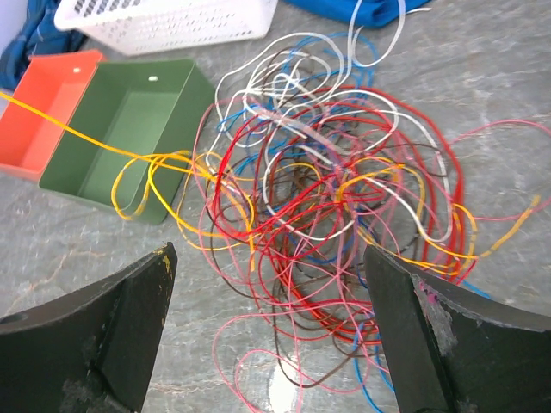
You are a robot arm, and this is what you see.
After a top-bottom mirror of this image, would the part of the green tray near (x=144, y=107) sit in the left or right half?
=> left
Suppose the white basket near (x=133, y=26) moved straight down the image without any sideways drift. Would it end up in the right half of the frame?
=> no
